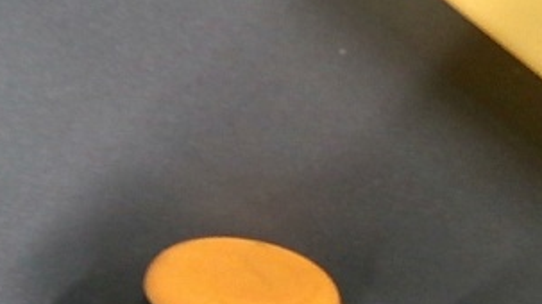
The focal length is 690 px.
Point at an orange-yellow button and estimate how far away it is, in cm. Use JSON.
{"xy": [245, 294], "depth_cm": 13.2}
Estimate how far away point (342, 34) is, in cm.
14.4
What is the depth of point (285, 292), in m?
0.135
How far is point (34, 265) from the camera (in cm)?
15.9
